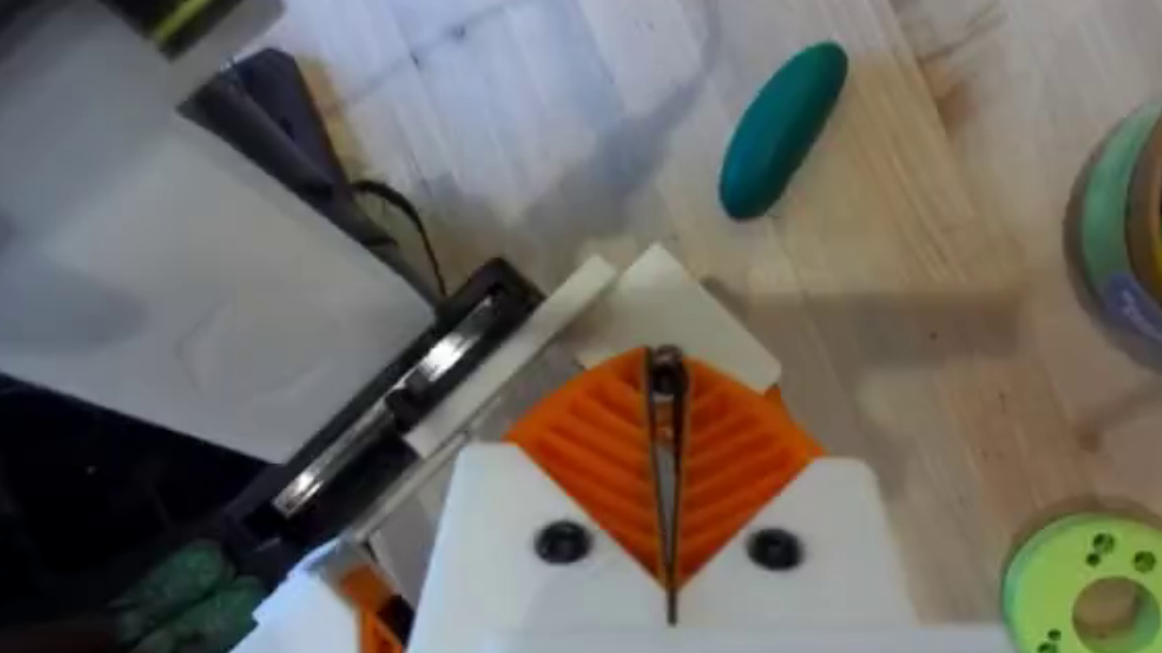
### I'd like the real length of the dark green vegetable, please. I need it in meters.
~0.091 m.

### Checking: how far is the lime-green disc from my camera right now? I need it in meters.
~0.362 m.

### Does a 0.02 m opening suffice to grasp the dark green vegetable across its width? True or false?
False.

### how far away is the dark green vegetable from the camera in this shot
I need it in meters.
~0.341 m.

